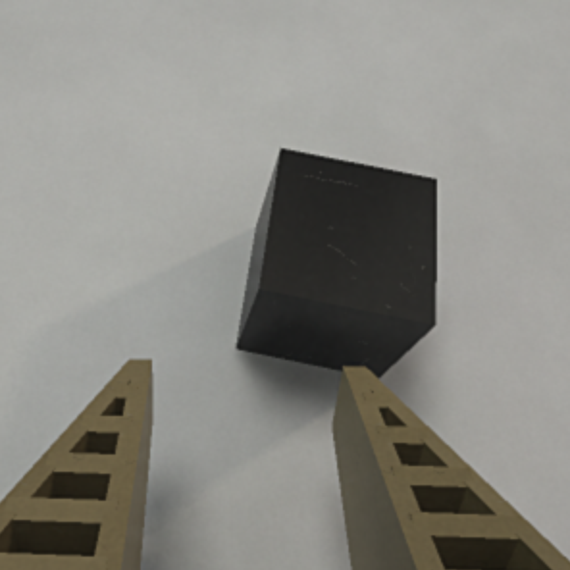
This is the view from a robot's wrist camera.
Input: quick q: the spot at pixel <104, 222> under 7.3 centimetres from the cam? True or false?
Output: False
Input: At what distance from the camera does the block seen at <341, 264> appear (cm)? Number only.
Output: 14.1
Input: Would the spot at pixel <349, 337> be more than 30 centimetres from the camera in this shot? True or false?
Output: False
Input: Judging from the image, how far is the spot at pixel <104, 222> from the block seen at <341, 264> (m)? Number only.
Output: 0.070
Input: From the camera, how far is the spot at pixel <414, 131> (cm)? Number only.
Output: 20.9
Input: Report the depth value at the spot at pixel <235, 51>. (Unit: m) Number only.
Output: 0.210
